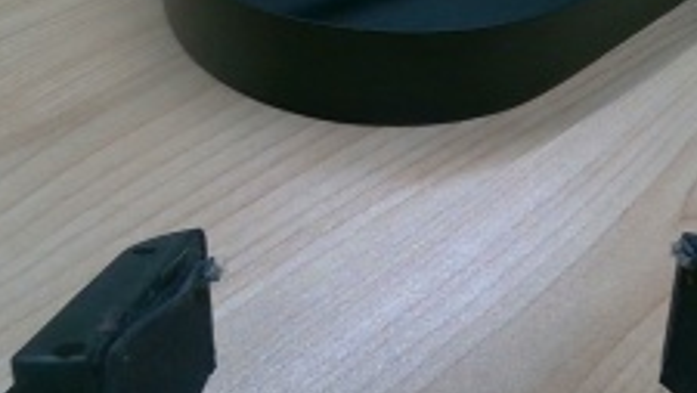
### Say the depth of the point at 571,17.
18.3 centimeters

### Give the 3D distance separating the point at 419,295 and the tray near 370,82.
6.0 centimeters

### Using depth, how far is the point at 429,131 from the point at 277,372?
8.2 centimeters

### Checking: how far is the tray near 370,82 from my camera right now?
17.8 centimeters

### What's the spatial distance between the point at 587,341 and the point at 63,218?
12.6 centimeters

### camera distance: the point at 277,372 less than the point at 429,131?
yes

